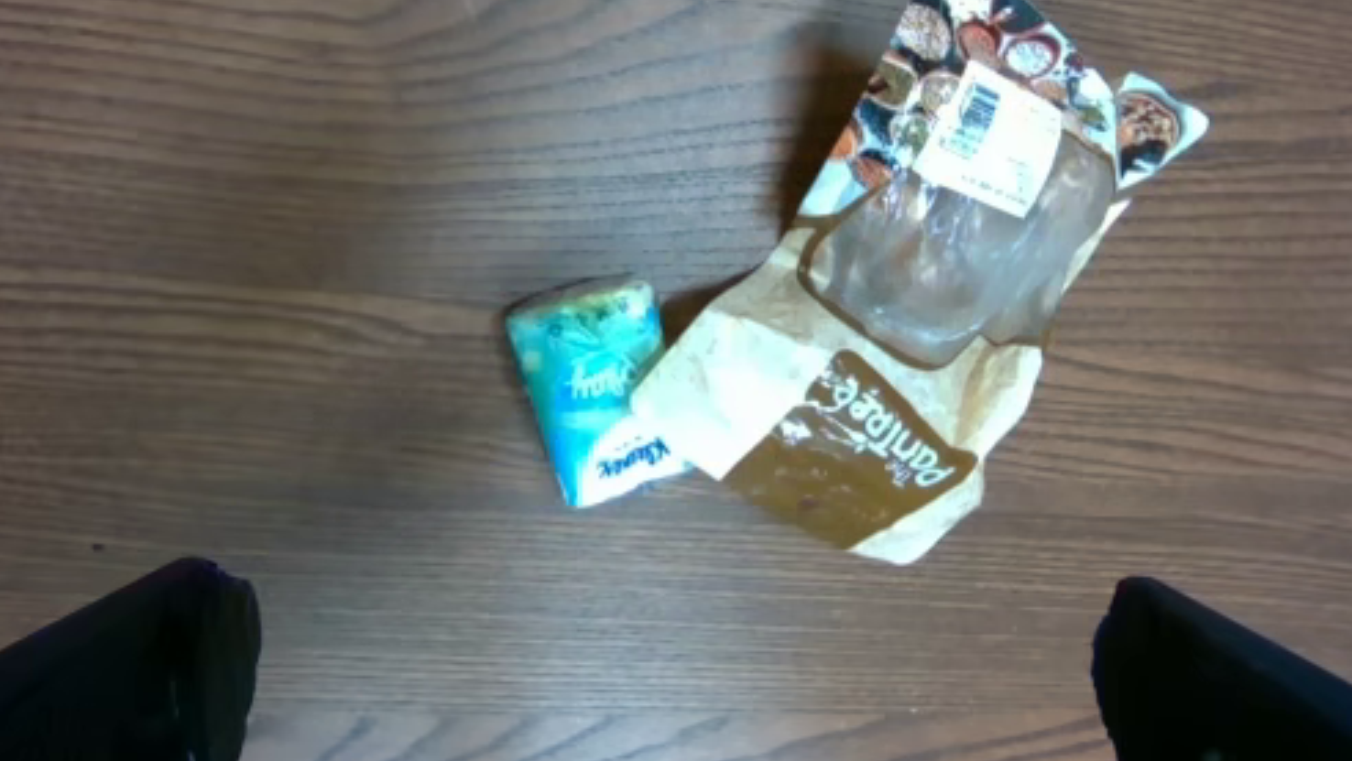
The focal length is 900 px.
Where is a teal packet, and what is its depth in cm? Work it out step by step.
Position in the image: (583, 328)
Endpoints: (572, 287), (638, 485)
Apparent size = sqrt((638 - 572)^2 + (485 - 287)^2) = 209 px
True size: about 7.5 cm
Depth = focal length * true size / apparent size = 900 * 7.5 / 209 = 32.3 cm
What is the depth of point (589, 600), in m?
0.351
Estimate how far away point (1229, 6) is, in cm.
37.4
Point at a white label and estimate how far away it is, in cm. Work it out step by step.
Position in the image: (985, 157)
Endpoints: (969, 196), (1018, 85)
Apparent size = sqrt((1018 - 969)^2 + (196 - 85)^2) = 121 px
True size: about 3.9 cm
Depth = focal length * true size / apparent size = 900 * 3.9 / 121 = 29.0 cm
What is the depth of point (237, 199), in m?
0.313
